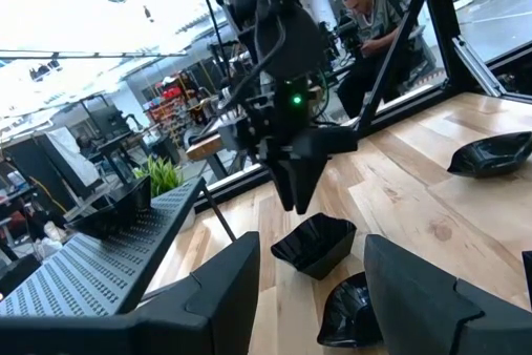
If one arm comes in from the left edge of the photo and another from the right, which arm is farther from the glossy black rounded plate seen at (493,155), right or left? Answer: left
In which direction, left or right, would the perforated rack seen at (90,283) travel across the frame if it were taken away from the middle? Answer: left
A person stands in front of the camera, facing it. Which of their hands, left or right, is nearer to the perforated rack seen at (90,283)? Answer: right
